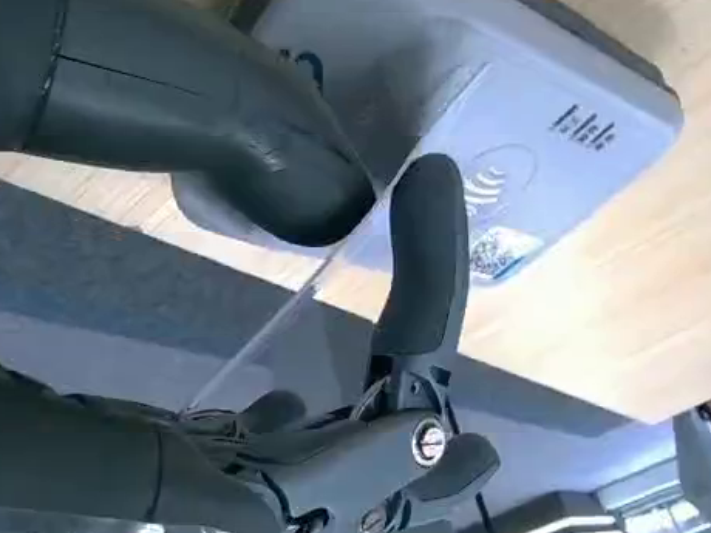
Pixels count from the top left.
(1) Measure the spot at (286,368) to the spot at (612,141), straight line. [m]
Solution: Estimated: 1.131 metres.
(2) Estimate how far from the lens the spot at (612,141) is. [m]
Solution: 0.182 metres or so.
(3) From where this photo was taken, how far away is the spot at (478,336) (m)?
Solution: 0.321 metres or so.
(4) nearer the camera? the spot at (407,129) or the spot at (286,368)
Solution: The spot at (407,129) is closer to the camera.
(5) How far is the spot at (529,226) from where the picture was taken (m)?
Solution: Somewhere near 0.208 metres.
